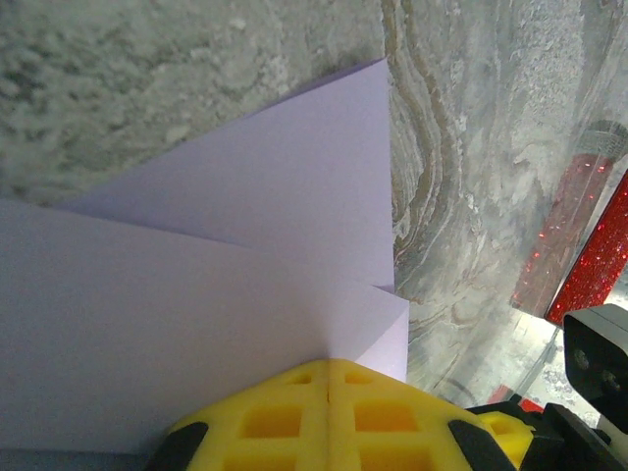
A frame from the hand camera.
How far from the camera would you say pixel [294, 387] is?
0.075 m
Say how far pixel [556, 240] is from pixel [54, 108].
0.321 m
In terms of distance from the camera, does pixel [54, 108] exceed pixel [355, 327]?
no
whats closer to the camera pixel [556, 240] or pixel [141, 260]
pixel [141, 260]
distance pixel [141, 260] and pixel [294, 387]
0.041 m
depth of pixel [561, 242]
0.307 m
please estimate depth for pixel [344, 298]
0.090 m
